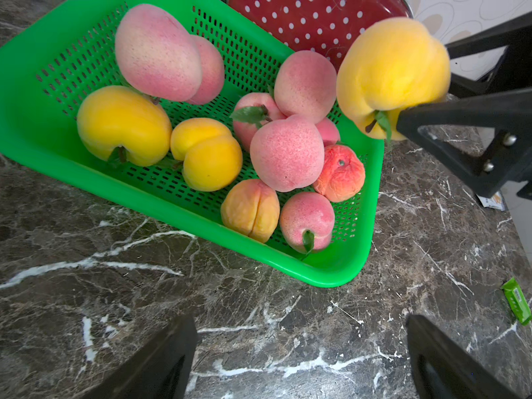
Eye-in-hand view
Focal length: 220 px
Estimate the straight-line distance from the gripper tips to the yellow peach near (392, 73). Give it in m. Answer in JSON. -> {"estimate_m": 0.150}
